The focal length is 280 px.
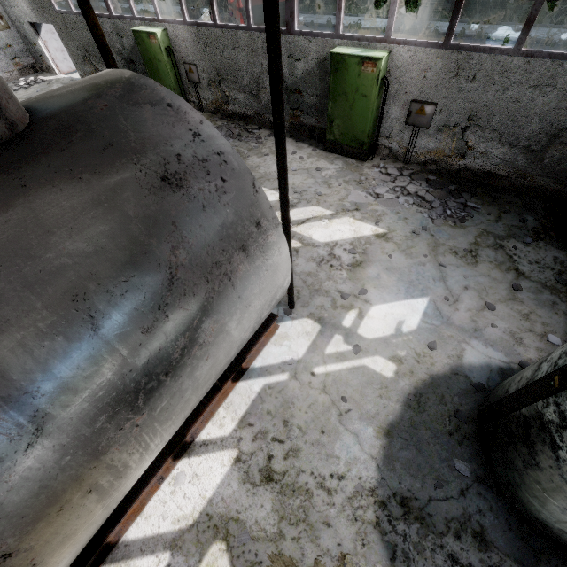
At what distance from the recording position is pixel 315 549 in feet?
11.0

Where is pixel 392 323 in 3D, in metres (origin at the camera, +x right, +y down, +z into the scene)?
(1.96, 0.72, 5.08)

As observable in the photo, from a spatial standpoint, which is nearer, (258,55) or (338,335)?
(338,335)

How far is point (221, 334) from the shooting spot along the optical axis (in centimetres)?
281

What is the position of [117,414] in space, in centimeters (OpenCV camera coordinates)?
(-123, 97, 210)

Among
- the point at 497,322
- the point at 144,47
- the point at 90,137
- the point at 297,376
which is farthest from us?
the point at 144,47

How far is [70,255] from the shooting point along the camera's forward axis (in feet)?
6.20

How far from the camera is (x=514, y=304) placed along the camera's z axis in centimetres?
517

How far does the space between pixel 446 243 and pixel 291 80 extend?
6.54 m

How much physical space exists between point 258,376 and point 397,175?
6541 millimetres

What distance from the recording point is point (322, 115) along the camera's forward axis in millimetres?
8656

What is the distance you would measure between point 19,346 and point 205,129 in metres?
2.17

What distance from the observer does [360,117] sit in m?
7.61

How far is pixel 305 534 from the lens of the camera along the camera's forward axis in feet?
11.2

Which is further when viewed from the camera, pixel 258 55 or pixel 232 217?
pixel 258 55

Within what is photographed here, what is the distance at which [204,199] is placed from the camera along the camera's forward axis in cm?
246

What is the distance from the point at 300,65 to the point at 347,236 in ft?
17.7

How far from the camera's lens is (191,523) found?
3.56 m

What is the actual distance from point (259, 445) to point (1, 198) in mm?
3892

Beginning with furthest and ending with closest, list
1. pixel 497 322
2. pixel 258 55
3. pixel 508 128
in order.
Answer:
pixel 258 55 > pixel 508 128 > pixel 497 322

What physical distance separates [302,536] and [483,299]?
190 inches

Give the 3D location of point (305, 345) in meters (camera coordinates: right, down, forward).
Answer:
(0.38, 1.08, 4.92)

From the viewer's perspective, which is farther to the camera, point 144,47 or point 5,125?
point 144,47
